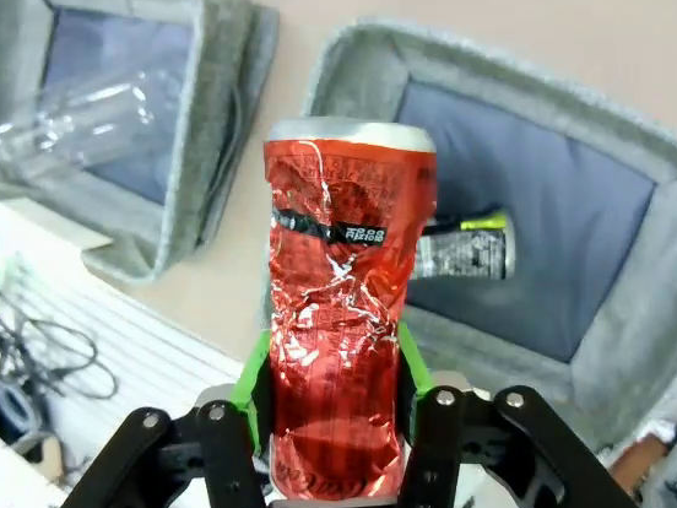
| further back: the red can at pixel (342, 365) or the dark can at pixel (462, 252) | the dark can |
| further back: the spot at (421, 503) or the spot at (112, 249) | the spot at (112, 249) |
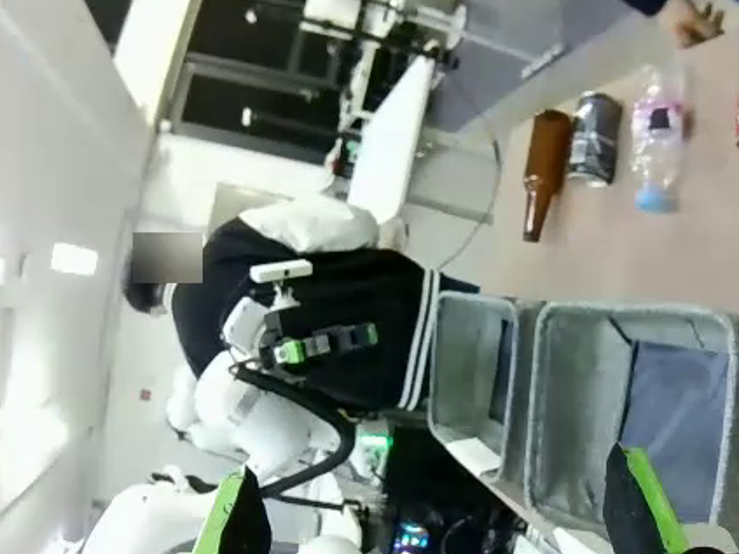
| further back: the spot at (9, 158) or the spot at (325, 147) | the spot at (325, 147) |
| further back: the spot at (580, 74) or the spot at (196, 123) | the spot at (196, 123) |
